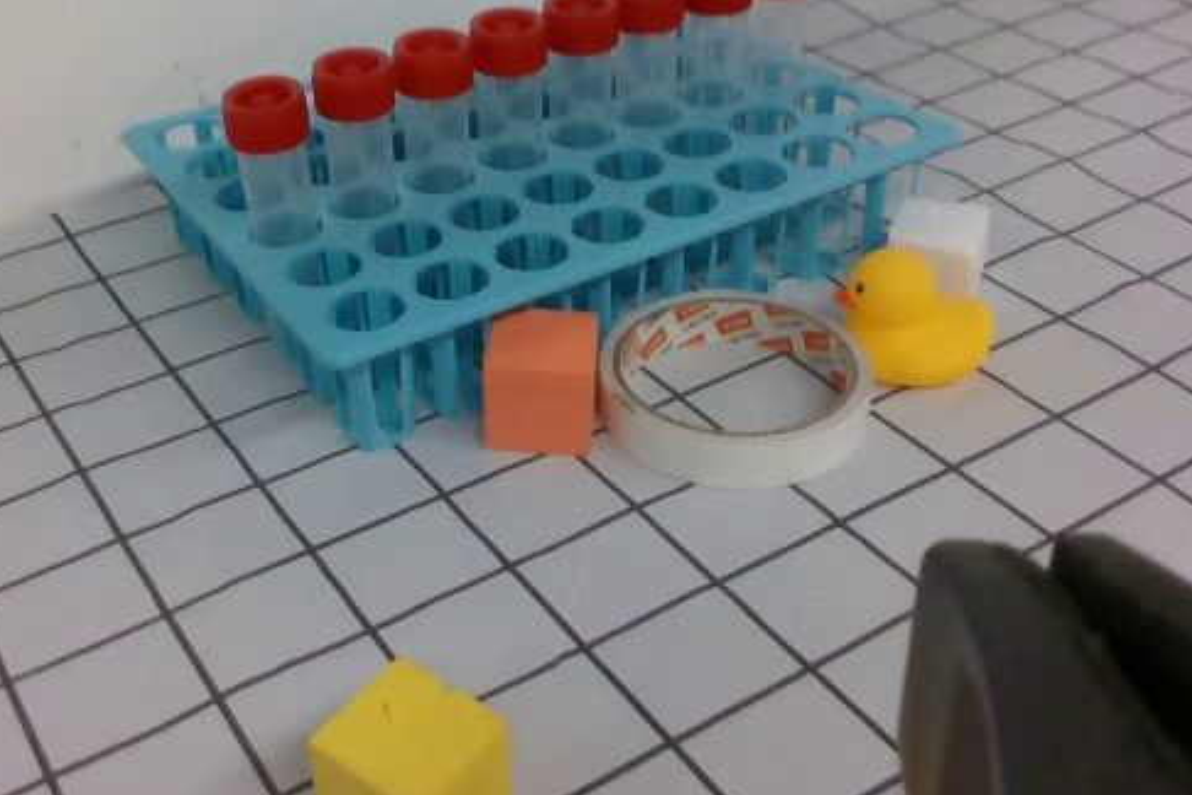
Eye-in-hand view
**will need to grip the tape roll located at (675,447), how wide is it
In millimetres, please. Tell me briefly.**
90 millimetres wide.

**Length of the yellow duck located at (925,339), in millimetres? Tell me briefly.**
52 millimetres.

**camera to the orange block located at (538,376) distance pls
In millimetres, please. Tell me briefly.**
Approximately 490 millimetres.

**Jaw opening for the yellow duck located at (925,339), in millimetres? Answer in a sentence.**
It's about 36 millimetres across.

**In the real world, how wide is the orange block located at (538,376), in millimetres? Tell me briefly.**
36 millimetres

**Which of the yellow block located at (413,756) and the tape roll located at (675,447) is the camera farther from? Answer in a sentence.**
The tape roll is the farther one.

